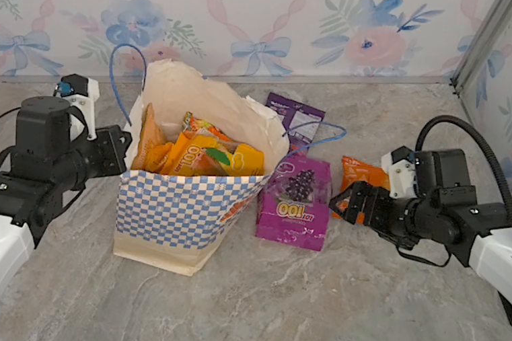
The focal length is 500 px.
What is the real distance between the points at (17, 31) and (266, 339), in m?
0.847
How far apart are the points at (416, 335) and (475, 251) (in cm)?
34.4
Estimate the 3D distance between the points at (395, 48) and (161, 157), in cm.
64.8
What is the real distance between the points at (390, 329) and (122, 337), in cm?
45.8
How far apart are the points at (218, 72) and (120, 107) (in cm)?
52.6
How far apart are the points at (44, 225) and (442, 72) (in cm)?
108.2
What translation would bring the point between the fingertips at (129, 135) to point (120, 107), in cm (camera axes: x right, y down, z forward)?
-1.3, -4.3, -1.1
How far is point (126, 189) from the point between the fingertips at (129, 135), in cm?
8.7
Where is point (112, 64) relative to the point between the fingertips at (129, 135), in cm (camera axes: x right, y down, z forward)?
-2.1, -10.5, -4.3
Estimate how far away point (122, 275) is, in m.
0.918
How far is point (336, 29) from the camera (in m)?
1.167
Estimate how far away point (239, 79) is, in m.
1.256
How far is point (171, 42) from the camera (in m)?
1.193
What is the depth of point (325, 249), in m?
0.954
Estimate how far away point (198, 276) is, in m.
0.917
